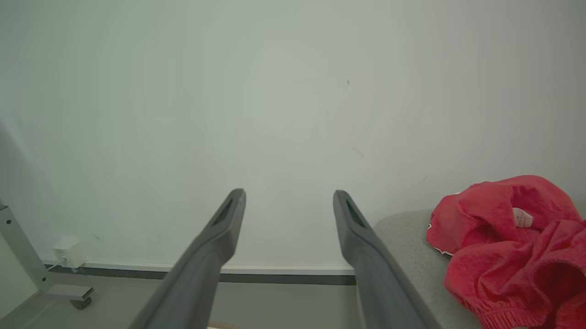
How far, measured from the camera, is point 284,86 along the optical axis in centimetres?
51.5

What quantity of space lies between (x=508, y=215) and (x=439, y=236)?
9.5cm

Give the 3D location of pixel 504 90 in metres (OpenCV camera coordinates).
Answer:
(0.452, -0.194, 0.452)

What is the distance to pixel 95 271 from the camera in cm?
83.9

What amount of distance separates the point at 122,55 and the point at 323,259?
2.542ft

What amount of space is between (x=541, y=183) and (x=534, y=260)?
106 millimetres

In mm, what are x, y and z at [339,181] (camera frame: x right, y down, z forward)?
(124, -2, 587)

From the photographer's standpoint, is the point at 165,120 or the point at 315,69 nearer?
the point at 315,69

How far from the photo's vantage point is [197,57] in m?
0.516

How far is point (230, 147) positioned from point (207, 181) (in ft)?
0.423

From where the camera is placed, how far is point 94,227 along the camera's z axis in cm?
77.4

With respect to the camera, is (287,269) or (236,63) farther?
(287,269)

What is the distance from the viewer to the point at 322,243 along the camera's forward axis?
2.206 feet

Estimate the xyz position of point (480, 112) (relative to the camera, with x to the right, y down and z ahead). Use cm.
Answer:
(41.5, -15.4, 47.6)

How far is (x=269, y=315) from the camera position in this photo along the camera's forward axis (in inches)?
25.80

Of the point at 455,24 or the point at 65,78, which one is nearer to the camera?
the point at 455,24

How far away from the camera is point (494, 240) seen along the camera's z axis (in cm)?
26.0

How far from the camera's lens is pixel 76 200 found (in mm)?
739

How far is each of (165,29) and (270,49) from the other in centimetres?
25.1

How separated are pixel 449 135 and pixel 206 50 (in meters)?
0.591

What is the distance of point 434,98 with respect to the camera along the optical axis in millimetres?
480
